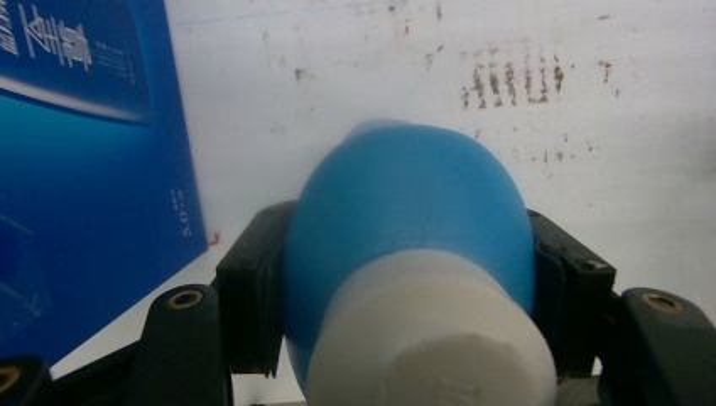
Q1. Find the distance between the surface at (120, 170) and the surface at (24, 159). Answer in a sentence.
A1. Between the surface at (120, 170) and the surface at (24, 159), the distance is 2.1 inches.

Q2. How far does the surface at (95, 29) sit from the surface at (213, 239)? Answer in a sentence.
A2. The surface at (95, 29) lies at a distance from the surface at (213, 239) of about 6.0 inches.

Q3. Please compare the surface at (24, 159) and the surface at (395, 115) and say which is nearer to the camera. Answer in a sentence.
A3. Comparing how far the surface at (24, 159) and the surface at (395, 115) are from the camera, the nearer is the surface at (24, 159).

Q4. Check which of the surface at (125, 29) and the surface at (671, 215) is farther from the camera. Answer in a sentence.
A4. Of the surface at (125, 29) and the surface at (671, 215), the camera is farther from the surface at (671, 215).

